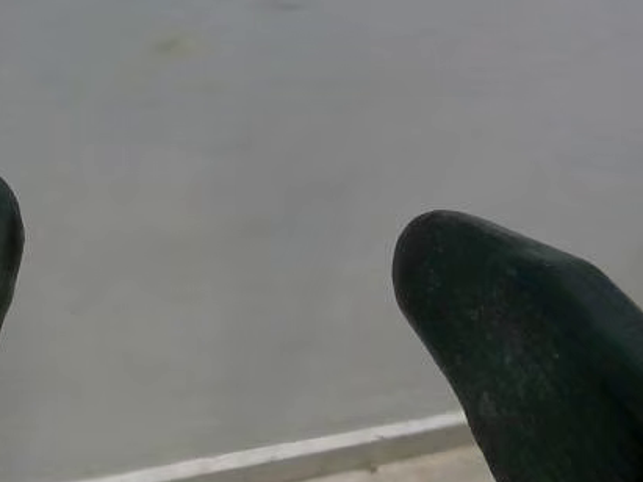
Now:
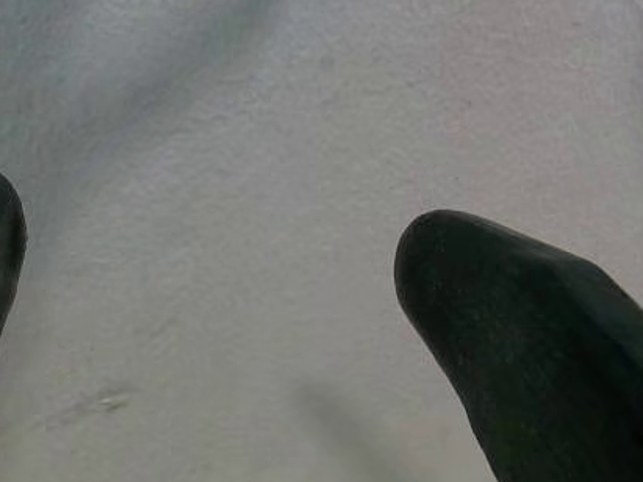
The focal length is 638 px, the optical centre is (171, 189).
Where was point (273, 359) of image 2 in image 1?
[357, 1]
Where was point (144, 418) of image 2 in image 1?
[275, 22]
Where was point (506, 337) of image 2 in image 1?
on the gripper
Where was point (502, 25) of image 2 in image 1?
out of view
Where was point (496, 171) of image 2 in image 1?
out of view
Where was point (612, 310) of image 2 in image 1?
on the gripper
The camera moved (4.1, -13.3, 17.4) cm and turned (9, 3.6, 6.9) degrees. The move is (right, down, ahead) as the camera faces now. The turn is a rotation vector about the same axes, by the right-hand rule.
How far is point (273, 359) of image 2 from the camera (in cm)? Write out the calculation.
Match in image 1: (357, 1)
Lens distortion: small
With the camera's turn undone = (357, 1) rotated by (-9, -3.6, -6.9) degrees = (292, 90)
Shift in y = 90 − 359 = -269 px
Pixels from centre = 90 − 189 = -99 px
Depth = (focal length × move down − pixels from centre × move ahead) ÷ shift = (638 × (-13.3) − (-99) × 17.4) ÷ (-269) = (-8485.4 − (-1722.6)) ÷ (-269) = -6762.8 ÷ (-269) = 25.1 cm
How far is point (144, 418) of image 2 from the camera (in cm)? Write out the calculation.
Match in image 1: (275, 22)
Lens distortion: small
With the camera's turn undone = (275, 22) rotated by (-9, -3.6, -6.9) degrees = (218, 118)
Shift in y = 118 − 418 = -300 px
Pixels from centre = 118 − 189 = -71 px
Depth = (focal length × move down − pixels from centre × move ahead) ÷ shift = (638 × (-13.3) − (-71) × 17.4) ÷ (-300) = (-8485.4 − (-1235.4)) ÷ (-300) = -7250 ÷ (-300) = 24.2 cm
